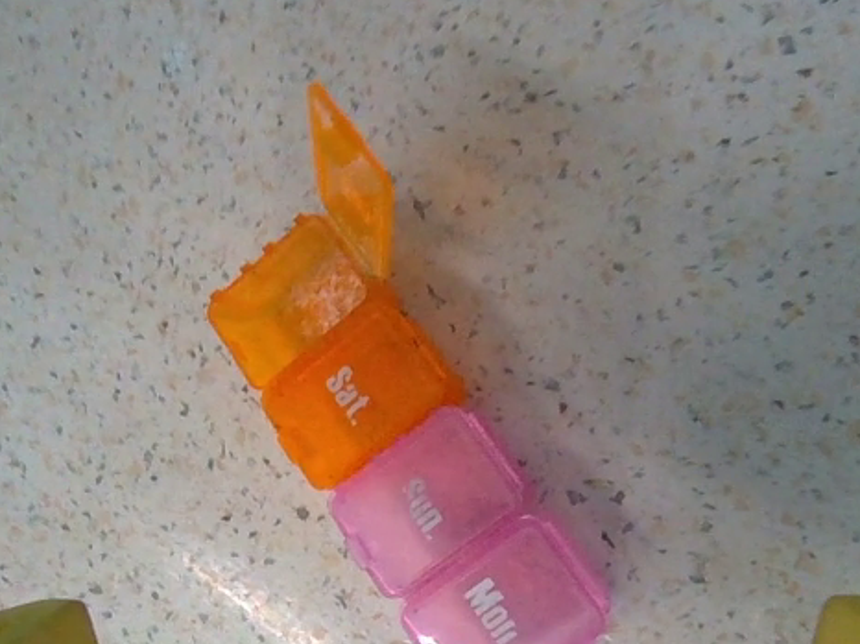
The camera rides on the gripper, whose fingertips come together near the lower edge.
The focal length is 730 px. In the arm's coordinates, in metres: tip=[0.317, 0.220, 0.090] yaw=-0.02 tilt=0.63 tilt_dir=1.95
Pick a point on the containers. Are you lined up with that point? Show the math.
Containers: pixel (412, 489)
Spot straight below the gripper: (530, 566)
Gap right in the image ≈ -0.025 m
Gap up in the image ≈ 0.015 m
Image right, in the arm's axes = (cos(yaw), sin(yaw)) = (cos(-0.02), sin(-0.02)) = (1.000, -0.020)
Image up, in the arm's axes = (-sin(yaw), cos(yaw)) = (0.020, 1.000)
Move = gap right · image right + gap up · image up = -0.025 · (1.000, -0.020) + 0.015 · (0.020, 1.000) = (-0.025, 0.015) m
Goal = tip + move = (0.317, 0.220) + (-0.025, 0.015) = (0.292, 0.235) m
Length of the move = √((-0.025)² + 0.015²) = 0.029 m
Lined up (within 0.02 m)? 0.029 ≥ 0.02, so no
